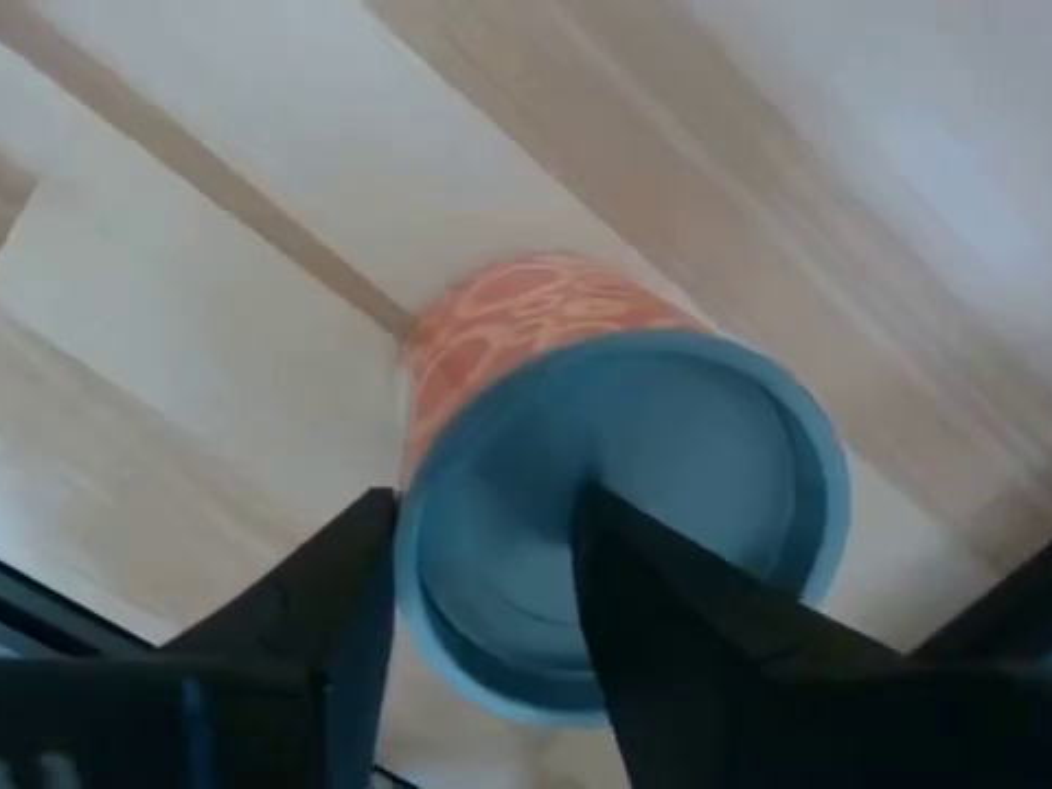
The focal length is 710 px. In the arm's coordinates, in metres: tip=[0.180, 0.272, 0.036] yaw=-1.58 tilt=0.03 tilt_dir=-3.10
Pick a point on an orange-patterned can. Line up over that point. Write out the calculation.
Orange-patterned can: pixel (691, 448)
Where the gripper would land: (492, 522)
Error right in the image ≈ 0.025 m
Error up in the image ≈ 0.017 m
Image right, in the arm's axes = (cos(yaw), sin(yaw)) = (cos(-1.58), sin(-1.58)) = (-0.009, -1.000)
Image up, in the arm's axes = (-sin(yaw), cos(yaw)) = (1.000, -0.009)
Move = error right × image right + error up × image up = 0.025 × (-0.009, -1.000) + 0.017 × (1.000, -0.009) = (0.017, -0.025) m
Target = tip + move = (0.180, 0.272) + (0.017, -0.025) = (0.197, 0.247) m
Length of the move = √(0.017² + (-0.025)²) = 0.030 m
Lined up to begin with (within 0.02 m)? 0.030 ≥ 0.02, so no
